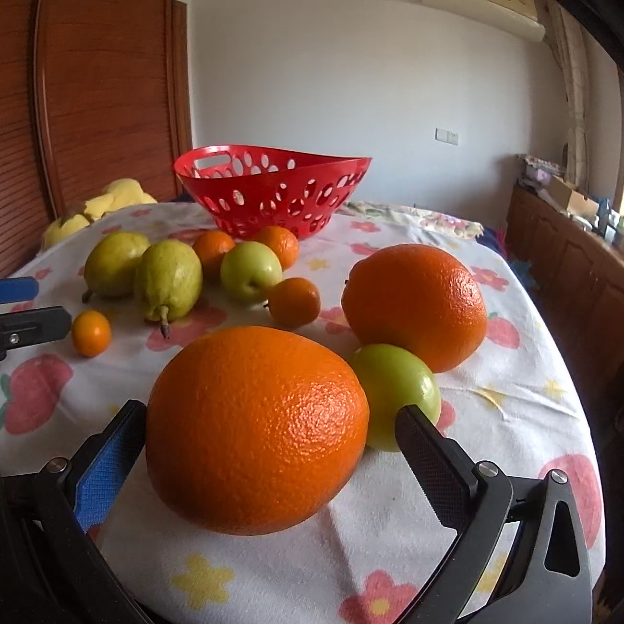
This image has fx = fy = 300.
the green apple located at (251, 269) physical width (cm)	4.3
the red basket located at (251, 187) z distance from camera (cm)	24.2
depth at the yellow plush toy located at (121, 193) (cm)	69.3
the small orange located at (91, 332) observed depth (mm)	177
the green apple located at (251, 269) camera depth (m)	0.209
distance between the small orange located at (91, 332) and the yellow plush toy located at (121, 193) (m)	0.692
